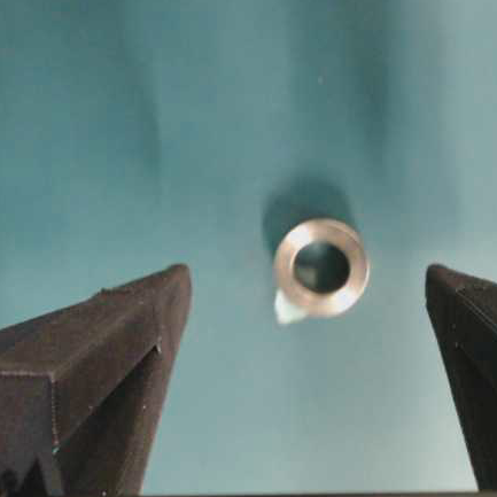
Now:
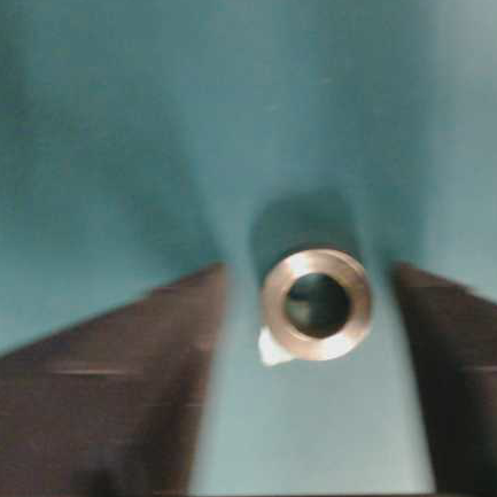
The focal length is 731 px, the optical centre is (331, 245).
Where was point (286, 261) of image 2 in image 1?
[292, 233]
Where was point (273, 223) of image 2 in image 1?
[280, 203]
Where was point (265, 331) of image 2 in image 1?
[279, 292]
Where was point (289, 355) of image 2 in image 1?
[301, 311]
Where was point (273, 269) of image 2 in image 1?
[283, 240]
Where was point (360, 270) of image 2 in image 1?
[356, 236]
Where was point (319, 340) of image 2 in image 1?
[325, 297]
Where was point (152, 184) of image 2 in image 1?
[180, 176]
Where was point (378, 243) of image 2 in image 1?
[367, 216]
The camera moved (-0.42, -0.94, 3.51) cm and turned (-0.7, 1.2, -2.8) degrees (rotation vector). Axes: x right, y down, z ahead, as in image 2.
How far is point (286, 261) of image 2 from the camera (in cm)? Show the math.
Match in image 1: (292, 233)
Lens distortion: small
Without the rotation = (292, 233) rotated by (0.7, -1.2, 2.8) degrees = (277, 222)
Shift in y = 222 − 261 = -39 px
Pixels from centre = 222 − 245 = -23 px
Depth = (focal length × move down − pixels from centre × move ahead) / shift = (731 × (-0.94) − (-23) × 3.51) / (-39) = (-687.14 − (-80.73)) / (-39) = -606.41 / (-39) = 15.5 cm
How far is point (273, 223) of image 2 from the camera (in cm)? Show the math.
Match in image 1: (280, 203)
Lens distortion: small
Without the rotation = (280, 203) rotated by (0.7, -1.2, 2.8) degrees = (267, 191)
Shift in y = 191 − 223 = -32 px
Pixels from centre = 191 − 245 = -54 px
Depth = (focal length × move down − pixels from centre × move ahead) / shift = (731 × (-0.94) − (-54) × 3.51) / (-32) = (-687.14 − (-189.54)) / (-32) = -497.6 / (-32) = 15.6 cm
